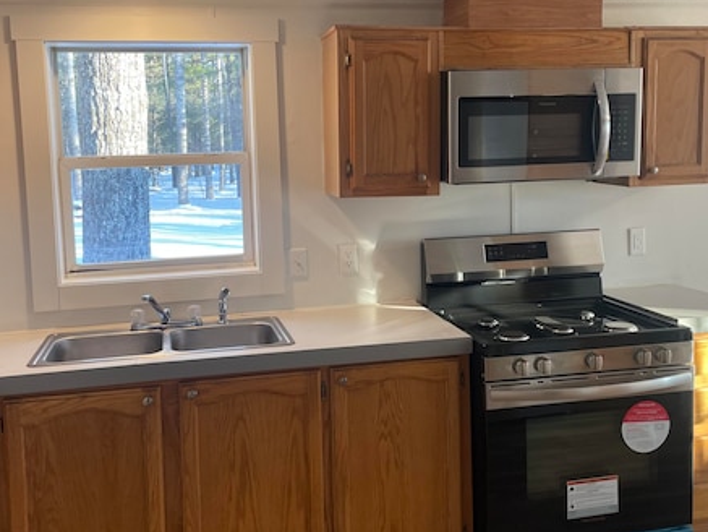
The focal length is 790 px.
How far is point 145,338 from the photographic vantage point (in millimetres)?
2819

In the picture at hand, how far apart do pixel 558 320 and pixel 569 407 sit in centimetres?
44

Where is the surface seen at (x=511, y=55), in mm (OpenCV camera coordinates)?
(557, -744, 2765)

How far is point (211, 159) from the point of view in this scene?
118 inches

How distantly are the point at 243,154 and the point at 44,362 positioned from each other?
1061mm

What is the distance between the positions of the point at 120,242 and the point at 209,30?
34.3 inches

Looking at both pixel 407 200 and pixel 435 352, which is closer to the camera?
pixel 435 352

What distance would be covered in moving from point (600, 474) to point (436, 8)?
1795mm

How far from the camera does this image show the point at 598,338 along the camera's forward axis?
257cm

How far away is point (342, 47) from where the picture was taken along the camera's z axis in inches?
106

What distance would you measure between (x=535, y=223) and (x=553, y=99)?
0.63 m

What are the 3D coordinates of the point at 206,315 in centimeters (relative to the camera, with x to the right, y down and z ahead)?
(-56, 19, 299)

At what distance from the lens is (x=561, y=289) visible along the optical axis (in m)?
3.22

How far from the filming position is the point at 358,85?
2.70m

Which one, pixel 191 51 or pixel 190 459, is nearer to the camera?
pixel 190 459

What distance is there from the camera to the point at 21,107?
2753mm

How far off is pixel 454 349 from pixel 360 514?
0.62 m

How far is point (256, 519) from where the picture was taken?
253cm

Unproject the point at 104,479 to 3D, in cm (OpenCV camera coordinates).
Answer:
(-75, 64, 239)

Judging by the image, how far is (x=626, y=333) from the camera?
260 centimetres
